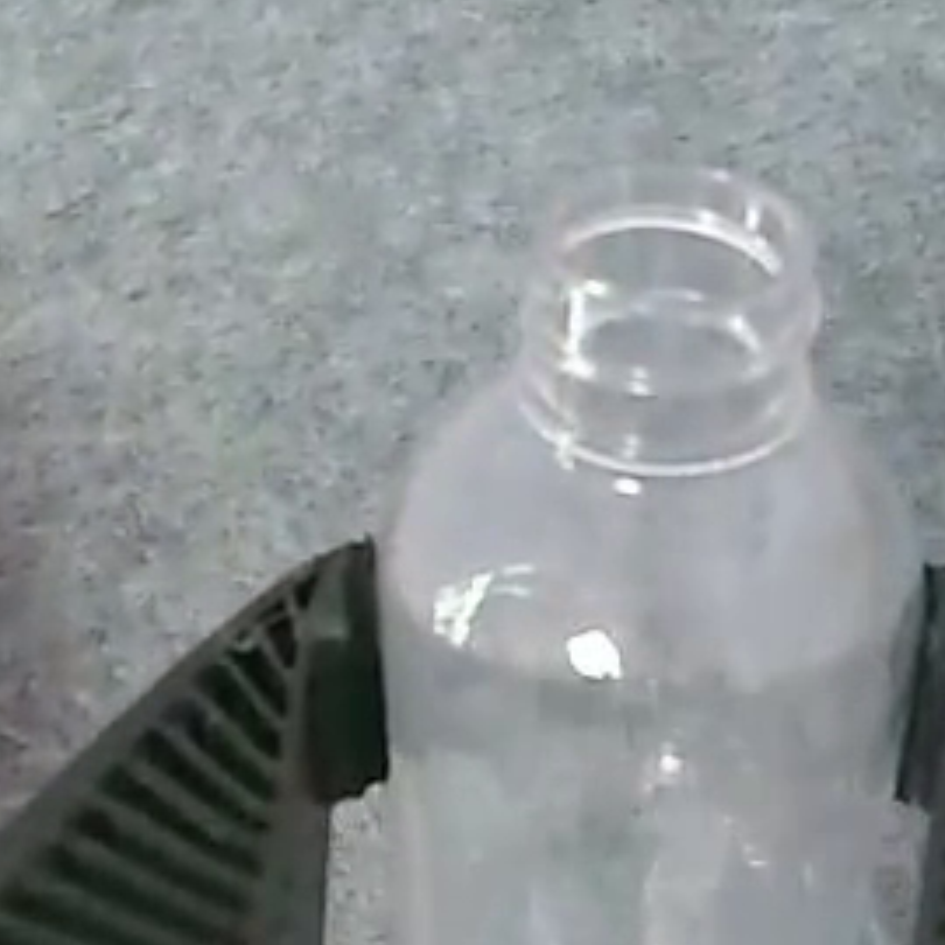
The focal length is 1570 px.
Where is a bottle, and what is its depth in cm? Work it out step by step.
Location: (652, 568)
Endpoints: (386, 682), (908, 682)
Size in the image = 908 - 386 = 522 px
Physical size ≈ 4.2 cm
Distance from the camera = focal length · physical size / size in the image = 1570 · 4.2 / 522 = 12.6 cm
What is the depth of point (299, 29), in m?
0.341
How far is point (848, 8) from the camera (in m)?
0.312
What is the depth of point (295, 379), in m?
0.303
